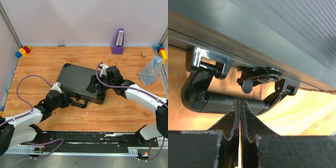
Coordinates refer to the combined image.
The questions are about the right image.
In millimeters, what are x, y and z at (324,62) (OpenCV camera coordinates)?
(66, -20, 143)

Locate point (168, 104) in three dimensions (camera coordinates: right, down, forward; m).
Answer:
(-0.082, 0.020, 0.143)

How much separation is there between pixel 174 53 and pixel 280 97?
14.1 cm

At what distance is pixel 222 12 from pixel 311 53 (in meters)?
0.084

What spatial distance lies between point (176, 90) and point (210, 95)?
1.36 inches

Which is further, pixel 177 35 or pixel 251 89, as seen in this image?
pixel 251 89

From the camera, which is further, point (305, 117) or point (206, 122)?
point (305, 117)

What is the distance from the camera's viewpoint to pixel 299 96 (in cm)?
32.3

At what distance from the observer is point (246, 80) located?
0.533ft

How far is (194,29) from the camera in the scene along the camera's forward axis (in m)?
0.073

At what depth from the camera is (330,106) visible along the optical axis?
457 millimetres

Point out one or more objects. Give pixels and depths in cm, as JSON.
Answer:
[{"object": "latch", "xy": [259, 75], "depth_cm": 14.3}]

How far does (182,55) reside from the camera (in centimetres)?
14.9

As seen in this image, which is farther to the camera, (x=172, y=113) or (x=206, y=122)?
(x=206, y=122)

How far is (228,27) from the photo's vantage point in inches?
2.90

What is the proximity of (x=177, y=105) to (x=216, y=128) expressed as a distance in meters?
0.091

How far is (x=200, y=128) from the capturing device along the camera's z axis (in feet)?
0.559

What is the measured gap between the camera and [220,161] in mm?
30
